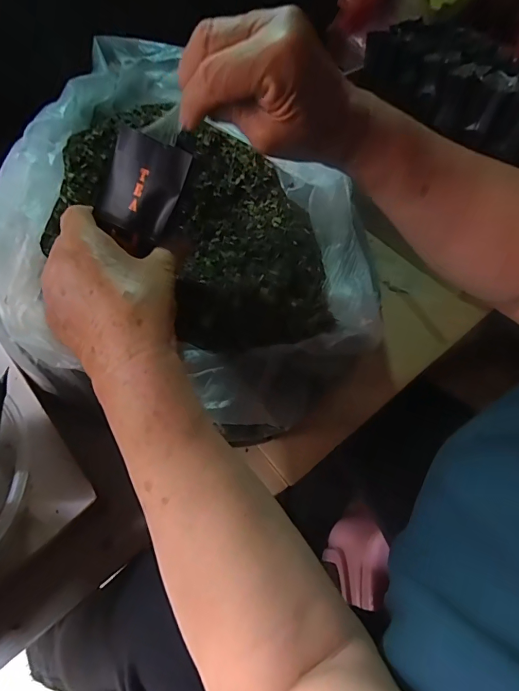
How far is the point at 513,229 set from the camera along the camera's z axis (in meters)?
0.275

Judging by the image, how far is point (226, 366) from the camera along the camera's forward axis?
30.0 cm

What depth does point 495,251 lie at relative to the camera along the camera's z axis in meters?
0.285

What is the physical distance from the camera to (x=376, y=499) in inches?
20.86

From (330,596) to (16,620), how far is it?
0.225 meters

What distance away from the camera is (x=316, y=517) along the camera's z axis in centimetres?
62.4

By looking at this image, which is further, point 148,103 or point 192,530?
point 148,103

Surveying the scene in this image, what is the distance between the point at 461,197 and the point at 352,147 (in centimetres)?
8.4

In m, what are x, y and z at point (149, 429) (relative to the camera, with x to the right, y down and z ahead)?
(-0.058, 0.044, 0.210)

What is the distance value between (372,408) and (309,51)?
11.10 inches

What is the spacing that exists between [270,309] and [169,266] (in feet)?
0.307

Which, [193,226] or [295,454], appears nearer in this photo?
[295,454]

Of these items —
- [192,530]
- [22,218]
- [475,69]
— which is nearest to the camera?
[192,530]

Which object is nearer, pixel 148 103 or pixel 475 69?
pixel 148 103

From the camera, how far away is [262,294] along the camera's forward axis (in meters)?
0.331

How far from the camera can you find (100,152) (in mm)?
380

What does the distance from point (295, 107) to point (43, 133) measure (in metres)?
0.225

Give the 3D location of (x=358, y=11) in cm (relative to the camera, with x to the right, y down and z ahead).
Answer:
(15.6, -52.9, 63.0)

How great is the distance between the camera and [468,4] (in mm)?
606

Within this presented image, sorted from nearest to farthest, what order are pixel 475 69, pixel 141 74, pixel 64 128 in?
1. pixel 64 128
2. pixel 141 74
3. pixel 475 69

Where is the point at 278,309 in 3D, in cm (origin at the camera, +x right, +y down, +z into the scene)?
(1.6, -3.0, 33.1)

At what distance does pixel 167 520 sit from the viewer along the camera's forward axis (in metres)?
0.205
